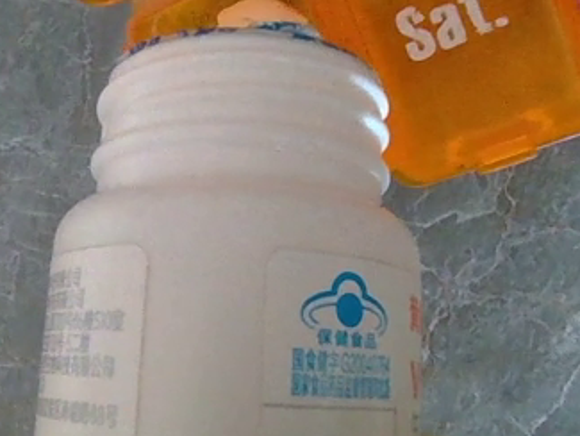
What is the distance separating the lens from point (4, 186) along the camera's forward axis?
0.458ft

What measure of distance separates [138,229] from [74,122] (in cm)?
7.2

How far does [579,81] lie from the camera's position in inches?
3.62

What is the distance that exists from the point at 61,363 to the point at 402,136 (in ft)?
0.18

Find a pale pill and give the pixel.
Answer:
(252,11)

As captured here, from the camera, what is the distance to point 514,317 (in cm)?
13.2

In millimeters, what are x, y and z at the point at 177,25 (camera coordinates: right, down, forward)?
(-16, -27, 98)

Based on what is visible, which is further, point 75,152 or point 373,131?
point 75,152

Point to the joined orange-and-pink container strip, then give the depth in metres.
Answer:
[455,8], 0.090 metres

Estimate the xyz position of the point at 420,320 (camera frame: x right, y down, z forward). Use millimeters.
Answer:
(14, 11, 79)

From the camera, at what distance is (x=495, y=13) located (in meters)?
0.09

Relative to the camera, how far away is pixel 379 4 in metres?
0.09

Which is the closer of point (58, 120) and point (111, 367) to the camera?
point (111, 367)

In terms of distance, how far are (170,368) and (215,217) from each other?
1.5cm

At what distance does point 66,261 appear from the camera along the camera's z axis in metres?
0.07

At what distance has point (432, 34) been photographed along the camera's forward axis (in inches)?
3.62

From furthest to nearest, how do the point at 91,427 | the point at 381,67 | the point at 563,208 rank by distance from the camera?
1. the point at 563,208
2. the point at 381,67
3. the point at 91,427

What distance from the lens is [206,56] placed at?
0.07 m
